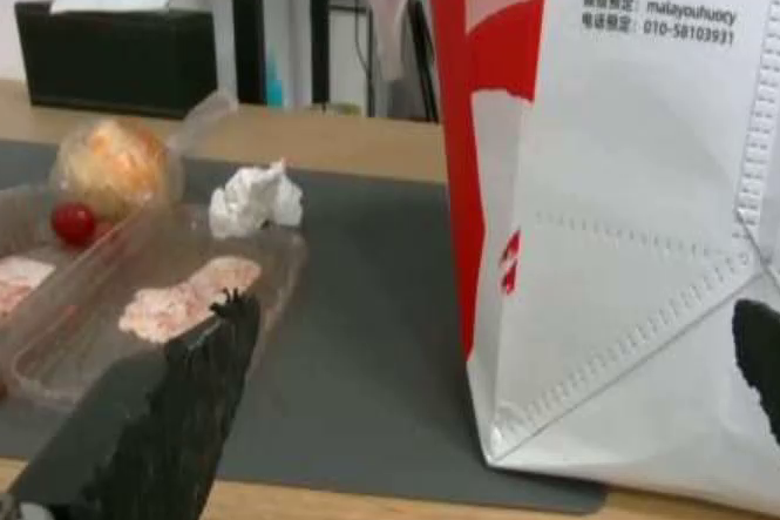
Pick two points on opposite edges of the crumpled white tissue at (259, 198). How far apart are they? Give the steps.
Real size ~ 8.2 cm
Edges: (208, 207), (302, 192)
Size in the image = sqrt((302 - 208)**2 + (207 - 192)**2) = 95 px
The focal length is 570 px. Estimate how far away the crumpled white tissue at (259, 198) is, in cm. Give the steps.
Depth = focal length * real size / size in the image = 570 * 8.2 / 95 = 49.2 cm
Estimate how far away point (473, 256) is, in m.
0.286
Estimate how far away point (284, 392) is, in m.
0.318
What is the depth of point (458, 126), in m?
0.285
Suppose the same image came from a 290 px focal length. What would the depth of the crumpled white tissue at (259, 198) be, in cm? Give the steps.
Depth = focal length * real size / size in the image = 290 * 8.2 / 95 = 25.0 cm
